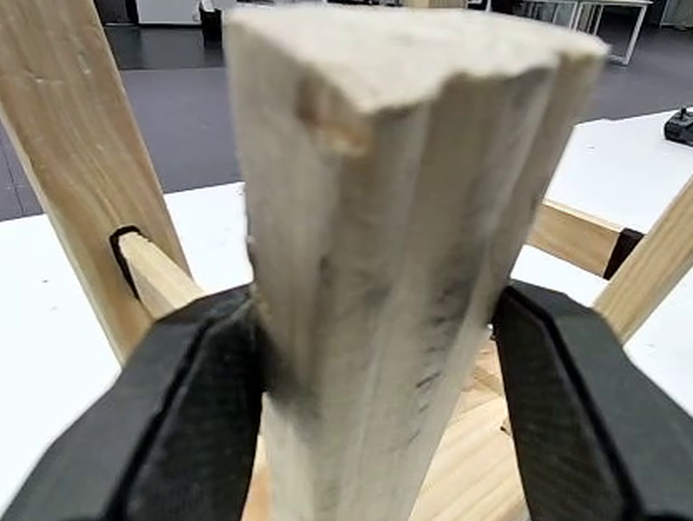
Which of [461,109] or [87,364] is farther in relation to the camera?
[87,364]

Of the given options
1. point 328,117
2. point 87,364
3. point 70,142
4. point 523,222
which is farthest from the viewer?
point 87,364

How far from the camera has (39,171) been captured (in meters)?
0.167

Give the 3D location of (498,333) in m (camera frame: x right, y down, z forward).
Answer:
(0.029, 0.014, 0.095)

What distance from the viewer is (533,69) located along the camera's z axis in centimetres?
6.0

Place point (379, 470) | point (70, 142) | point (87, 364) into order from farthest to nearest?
point (87, 364)
point (70, 142)
point (379, 470)

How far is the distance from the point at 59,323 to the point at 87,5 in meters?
0.230

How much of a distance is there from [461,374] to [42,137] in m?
0.142

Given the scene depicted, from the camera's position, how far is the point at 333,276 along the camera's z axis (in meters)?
0.065

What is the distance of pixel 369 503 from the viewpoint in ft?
0.365

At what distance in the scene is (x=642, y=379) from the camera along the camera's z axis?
0.065 m

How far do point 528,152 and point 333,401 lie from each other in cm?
4.7

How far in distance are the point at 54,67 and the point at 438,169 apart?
5.64 inches

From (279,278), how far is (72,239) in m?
0.133

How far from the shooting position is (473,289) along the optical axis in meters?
0.078

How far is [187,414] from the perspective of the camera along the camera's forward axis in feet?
0.230

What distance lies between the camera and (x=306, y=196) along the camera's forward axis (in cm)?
6.2

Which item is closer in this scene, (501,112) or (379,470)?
(501,112)

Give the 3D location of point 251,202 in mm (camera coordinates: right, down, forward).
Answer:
(-13, -8, 73)

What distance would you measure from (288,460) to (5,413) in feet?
0.787

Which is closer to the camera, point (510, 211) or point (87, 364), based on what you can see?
point (510, 211)

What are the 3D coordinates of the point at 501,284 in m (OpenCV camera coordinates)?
(0.027, 0.004, 0.085)

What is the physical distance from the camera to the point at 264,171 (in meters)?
0.067
